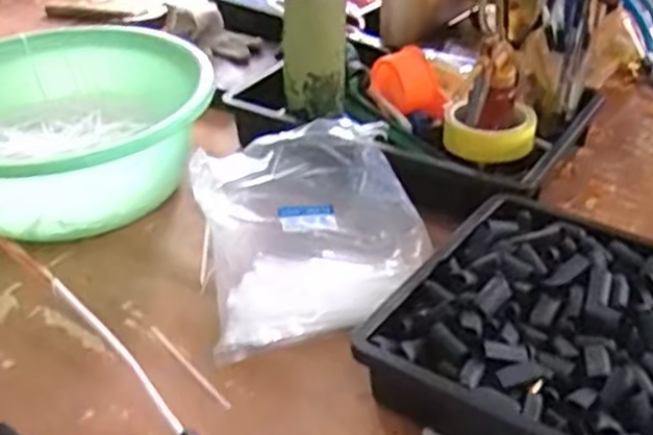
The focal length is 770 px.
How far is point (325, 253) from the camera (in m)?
0.665
